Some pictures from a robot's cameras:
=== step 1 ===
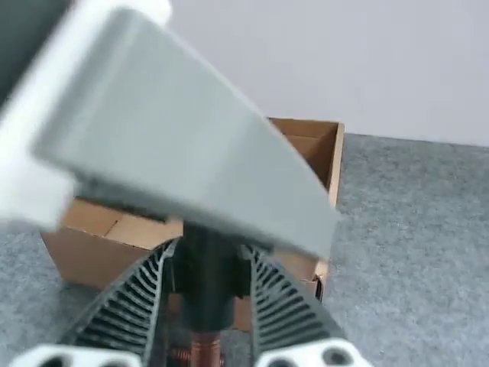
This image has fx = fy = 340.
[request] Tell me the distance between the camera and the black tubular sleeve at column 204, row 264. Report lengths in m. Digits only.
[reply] 0.112
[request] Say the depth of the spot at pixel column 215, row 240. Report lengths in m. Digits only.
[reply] 0.111
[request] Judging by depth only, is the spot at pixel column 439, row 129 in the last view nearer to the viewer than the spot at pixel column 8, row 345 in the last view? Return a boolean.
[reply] false
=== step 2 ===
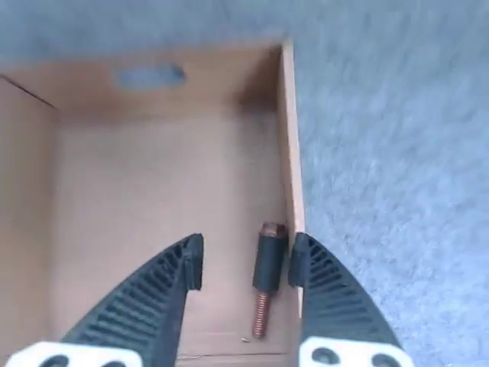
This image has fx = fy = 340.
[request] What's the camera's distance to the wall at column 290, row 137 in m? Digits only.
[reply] 0.185
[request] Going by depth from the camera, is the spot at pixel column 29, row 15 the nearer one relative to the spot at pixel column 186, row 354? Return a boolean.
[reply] false
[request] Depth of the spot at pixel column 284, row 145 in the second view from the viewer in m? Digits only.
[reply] 0.218
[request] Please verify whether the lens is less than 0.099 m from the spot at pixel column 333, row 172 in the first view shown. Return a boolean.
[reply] false
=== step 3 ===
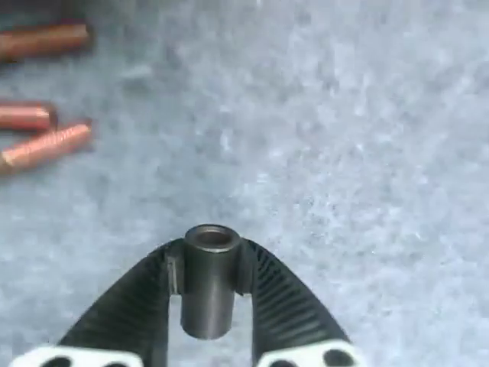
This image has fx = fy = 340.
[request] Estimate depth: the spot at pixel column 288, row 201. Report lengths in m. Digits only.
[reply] 0.135
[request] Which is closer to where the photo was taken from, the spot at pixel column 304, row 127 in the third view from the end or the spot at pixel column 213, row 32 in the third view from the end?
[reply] spot at pixel column 304, row 127 in the third view from the end
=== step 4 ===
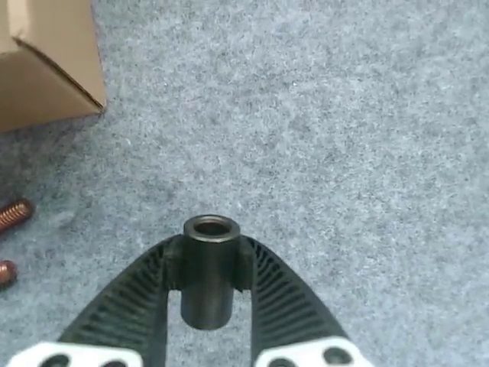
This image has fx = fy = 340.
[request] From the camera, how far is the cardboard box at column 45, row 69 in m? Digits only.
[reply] 0.118
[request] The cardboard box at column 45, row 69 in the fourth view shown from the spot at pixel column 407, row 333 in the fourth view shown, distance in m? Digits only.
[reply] 0.178
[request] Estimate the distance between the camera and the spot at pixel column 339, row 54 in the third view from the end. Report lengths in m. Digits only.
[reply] 0.261
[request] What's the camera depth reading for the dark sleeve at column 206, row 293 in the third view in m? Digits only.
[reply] 0.113
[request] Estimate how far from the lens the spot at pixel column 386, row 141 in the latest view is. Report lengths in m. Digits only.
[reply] 0.162
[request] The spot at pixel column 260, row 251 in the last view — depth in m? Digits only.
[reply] 0.117
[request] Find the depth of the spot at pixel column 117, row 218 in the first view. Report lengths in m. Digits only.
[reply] 0.292
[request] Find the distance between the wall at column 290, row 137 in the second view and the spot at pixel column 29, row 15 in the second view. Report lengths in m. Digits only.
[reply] 0.279
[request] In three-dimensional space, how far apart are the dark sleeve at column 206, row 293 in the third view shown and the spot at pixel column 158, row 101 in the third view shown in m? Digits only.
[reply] 0.069
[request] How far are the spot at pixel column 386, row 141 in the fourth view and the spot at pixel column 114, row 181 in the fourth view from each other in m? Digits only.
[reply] 0.127
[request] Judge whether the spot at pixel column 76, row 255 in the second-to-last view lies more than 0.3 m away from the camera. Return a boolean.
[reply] false
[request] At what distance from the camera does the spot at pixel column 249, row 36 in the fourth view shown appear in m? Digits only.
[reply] 0.167
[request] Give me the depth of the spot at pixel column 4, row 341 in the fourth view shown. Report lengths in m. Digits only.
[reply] 0.153
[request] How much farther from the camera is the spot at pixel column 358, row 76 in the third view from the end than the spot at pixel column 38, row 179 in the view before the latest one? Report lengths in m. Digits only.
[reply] 0.124
